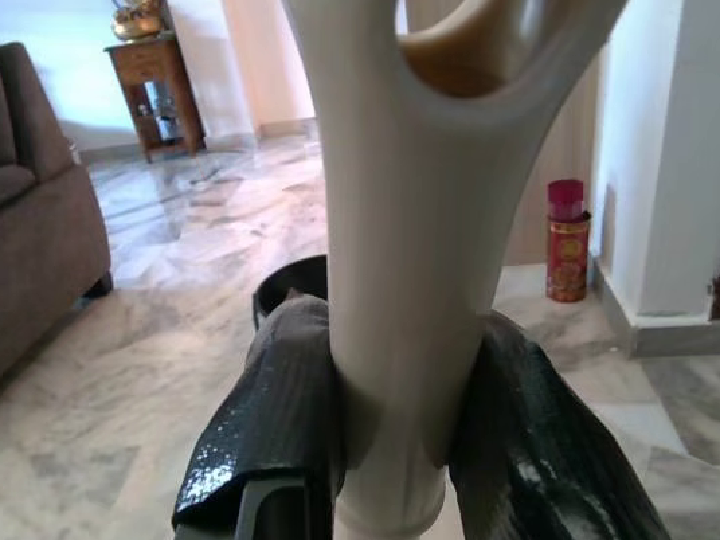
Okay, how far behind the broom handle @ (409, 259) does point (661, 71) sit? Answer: 0.892 m
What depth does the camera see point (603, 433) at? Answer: 0.065 m
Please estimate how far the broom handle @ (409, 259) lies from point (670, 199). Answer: 1.093 m
